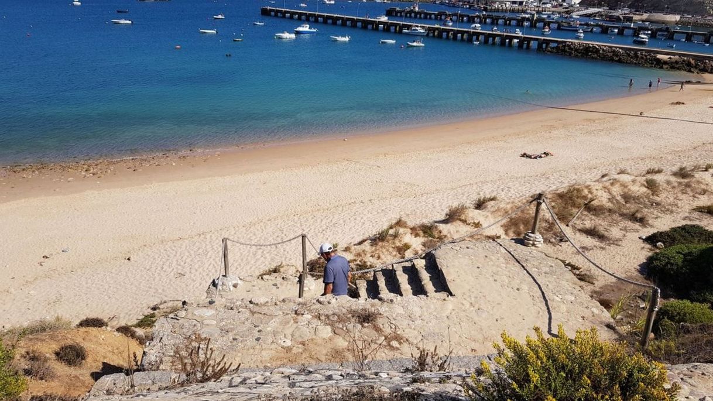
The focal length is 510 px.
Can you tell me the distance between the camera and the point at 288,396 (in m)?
4.78

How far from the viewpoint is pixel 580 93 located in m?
39.4

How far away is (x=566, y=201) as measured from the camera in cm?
1420

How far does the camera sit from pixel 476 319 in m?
7.98

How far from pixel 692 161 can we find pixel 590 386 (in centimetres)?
2032

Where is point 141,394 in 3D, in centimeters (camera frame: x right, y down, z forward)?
(-227, 205, 536)

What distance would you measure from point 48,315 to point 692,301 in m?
12.9

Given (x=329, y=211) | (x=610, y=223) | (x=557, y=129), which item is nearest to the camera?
(x=610, y=223)

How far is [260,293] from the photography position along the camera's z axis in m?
10.1

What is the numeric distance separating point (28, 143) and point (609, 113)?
33.0m

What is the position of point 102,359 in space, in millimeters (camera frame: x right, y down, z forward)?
(-3892, 2433, 7785)

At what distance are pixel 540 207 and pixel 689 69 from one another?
49.3m

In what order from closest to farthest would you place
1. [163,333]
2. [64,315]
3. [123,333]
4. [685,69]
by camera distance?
[163,333]
[123,333]
[64,315]
[685,69]

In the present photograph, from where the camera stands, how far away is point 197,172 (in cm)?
2108

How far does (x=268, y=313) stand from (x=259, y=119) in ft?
78.6

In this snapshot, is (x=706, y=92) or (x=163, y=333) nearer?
(x=163, y=333)

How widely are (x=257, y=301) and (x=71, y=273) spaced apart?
7511mm

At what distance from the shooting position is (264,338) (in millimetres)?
7172

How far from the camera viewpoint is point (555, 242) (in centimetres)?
1189

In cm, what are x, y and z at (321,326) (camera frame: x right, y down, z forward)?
(-52, 186, 746)

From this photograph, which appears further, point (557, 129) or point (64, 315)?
point (557, 129)

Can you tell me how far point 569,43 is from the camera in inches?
2403

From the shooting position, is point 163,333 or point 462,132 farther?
point 462,132
